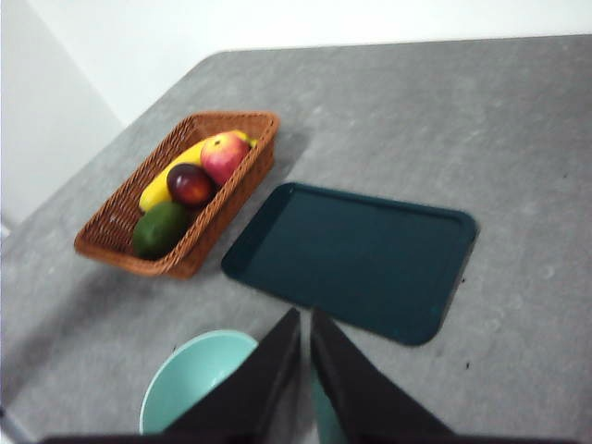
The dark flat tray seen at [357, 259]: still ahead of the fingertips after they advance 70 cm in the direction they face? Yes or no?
no

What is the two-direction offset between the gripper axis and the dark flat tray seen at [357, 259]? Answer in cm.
right 5.9 cm, down 13.4 cm

